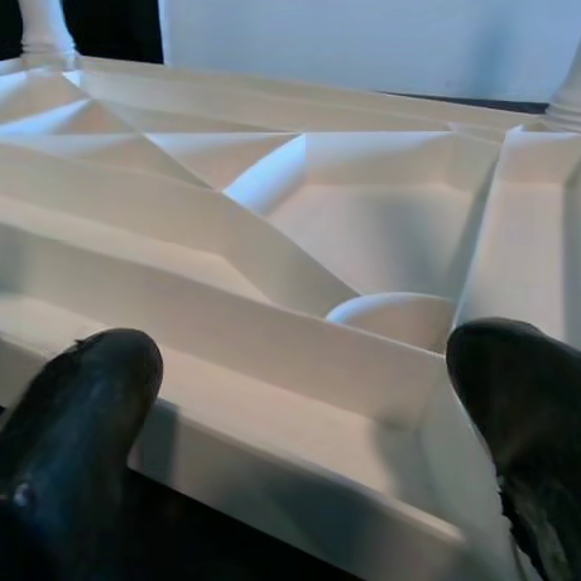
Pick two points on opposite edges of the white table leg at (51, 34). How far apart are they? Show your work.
Real span ≈ 3.2 cm
Endpoints: (23, 36), (69, 33)
Span in pixels = sqrt((69 - 23)^2 + (36 - 33)^2) = 46 px
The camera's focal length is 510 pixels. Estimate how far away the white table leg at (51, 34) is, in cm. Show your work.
Distance from the camera = focal length * real span / span in pixels = 510 * 3.2 / 46 = 35.5 cm
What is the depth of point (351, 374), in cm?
12.7
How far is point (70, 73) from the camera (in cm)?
36.5
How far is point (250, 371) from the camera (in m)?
0.14
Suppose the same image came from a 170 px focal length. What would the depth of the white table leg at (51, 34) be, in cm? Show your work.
Distance from the camera = focal length * real span / span in pixels = 170 * 3.2 / 46 = 11.8 cm
